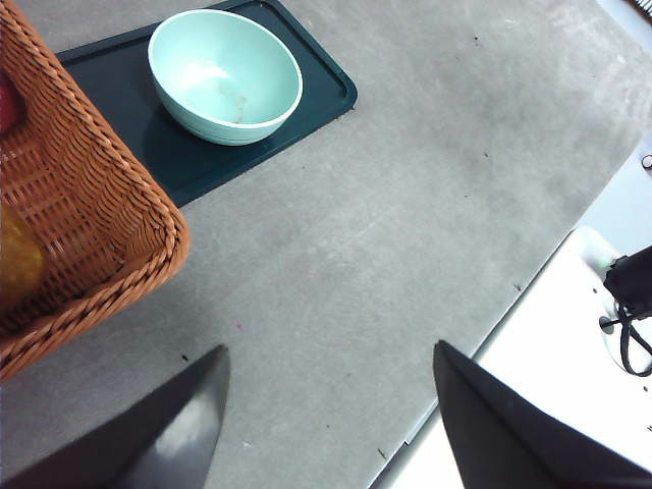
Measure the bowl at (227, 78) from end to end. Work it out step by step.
Physical size ≈ 12.0 cm
Opposite edges: (168, 20), (277, 128)
Size in pixels = √((277 − 168)² + (128 − 20)²) = 153 px
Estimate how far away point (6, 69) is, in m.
0.323
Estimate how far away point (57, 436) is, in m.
0.275
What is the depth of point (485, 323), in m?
0.427
